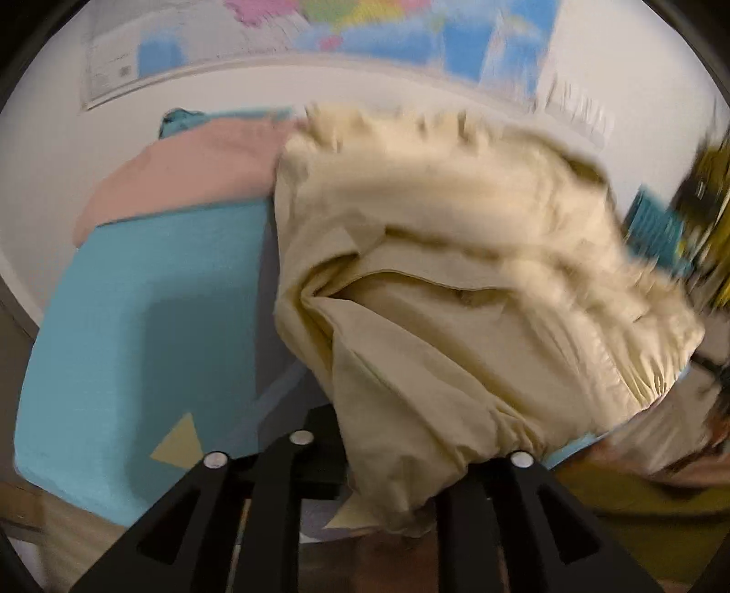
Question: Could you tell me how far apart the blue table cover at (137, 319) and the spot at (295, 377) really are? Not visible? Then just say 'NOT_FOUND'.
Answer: 0.137 meters.

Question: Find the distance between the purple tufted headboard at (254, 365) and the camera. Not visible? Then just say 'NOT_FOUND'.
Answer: NOT_FOUND

